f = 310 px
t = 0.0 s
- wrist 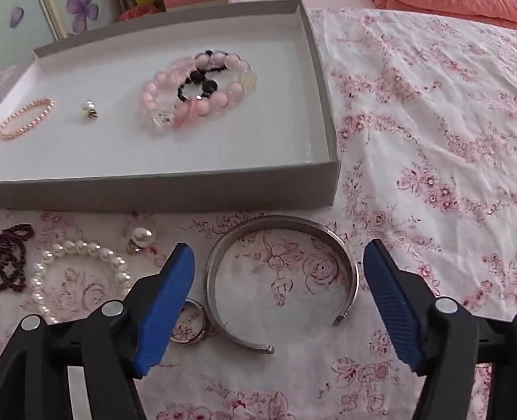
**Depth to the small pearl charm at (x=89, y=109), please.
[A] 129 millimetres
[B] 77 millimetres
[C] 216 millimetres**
C

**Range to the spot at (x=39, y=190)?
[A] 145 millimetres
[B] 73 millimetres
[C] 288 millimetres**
A

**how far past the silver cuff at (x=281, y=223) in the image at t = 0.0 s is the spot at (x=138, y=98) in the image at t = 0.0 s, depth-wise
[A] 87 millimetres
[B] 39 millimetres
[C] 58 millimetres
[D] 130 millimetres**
C

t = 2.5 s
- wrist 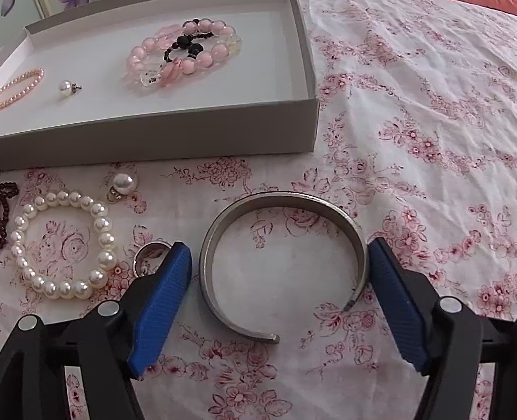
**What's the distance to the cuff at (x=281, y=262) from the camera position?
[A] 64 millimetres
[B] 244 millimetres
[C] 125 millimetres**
C

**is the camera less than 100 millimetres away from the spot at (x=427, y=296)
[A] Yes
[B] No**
A

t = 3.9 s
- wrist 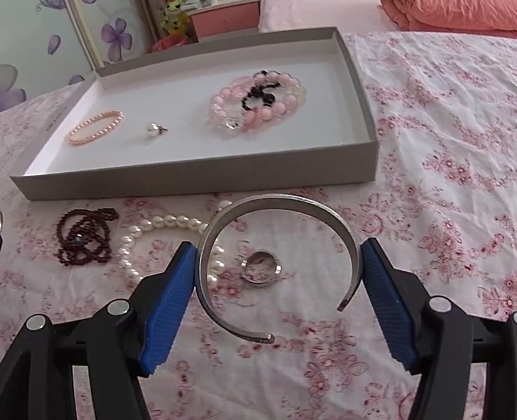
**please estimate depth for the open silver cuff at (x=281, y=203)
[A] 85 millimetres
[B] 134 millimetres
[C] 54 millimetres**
B

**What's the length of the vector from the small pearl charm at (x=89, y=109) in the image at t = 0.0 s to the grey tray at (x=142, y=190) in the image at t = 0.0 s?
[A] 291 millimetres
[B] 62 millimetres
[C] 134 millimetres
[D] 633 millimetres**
C

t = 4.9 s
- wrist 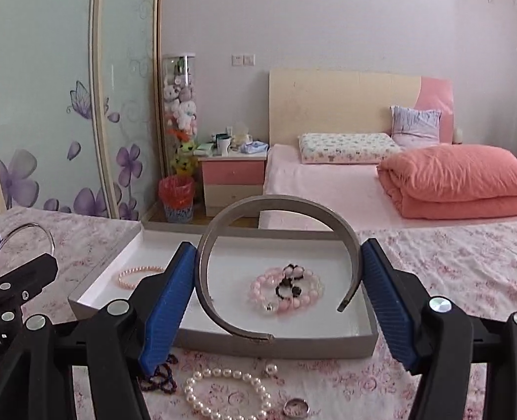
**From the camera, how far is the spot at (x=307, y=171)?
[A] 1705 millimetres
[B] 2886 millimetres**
A

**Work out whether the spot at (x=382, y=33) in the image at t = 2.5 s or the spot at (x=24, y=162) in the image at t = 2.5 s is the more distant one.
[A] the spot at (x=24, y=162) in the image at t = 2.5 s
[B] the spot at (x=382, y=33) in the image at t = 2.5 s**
B

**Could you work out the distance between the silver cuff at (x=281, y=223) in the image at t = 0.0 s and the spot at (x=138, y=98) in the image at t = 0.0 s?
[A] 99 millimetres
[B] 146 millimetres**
B

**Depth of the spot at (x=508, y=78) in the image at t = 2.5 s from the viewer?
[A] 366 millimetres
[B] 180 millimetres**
B

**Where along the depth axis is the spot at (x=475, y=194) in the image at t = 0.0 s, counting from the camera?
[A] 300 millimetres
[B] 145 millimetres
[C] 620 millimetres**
B

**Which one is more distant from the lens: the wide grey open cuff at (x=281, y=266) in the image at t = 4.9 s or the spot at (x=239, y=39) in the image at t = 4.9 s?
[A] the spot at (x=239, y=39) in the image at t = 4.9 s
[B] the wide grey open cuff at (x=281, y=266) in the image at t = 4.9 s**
A

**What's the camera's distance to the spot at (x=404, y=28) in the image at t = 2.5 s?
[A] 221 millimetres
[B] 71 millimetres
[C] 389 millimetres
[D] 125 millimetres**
A

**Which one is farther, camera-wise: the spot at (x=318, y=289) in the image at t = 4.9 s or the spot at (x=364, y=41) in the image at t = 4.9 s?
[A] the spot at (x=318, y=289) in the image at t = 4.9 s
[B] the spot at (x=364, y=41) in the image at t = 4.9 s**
B

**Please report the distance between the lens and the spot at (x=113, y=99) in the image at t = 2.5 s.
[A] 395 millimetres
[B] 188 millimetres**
B

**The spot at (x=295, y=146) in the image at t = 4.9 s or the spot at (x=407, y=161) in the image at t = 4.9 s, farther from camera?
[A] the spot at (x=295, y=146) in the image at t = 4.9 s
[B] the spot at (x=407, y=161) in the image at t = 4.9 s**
A

